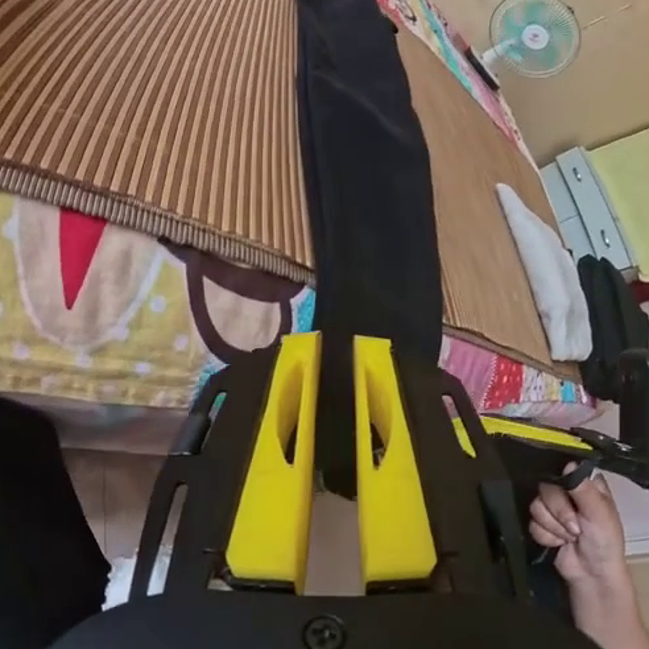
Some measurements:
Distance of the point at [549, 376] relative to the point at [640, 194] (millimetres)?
roughly 1963mm
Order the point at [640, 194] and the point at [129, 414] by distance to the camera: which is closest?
the point at [129, 414]
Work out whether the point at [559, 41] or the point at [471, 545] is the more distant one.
the point at [559, 41]
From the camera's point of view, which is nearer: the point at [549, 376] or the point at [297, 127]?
the point at [297, 127]
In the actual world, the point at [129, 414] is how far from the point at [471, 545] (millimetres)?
roughly 194mm
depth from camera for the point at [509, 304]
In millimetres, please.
roughly 522mm
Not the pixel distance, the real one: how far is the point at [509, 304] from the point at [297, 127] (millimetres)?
roughly 403mm
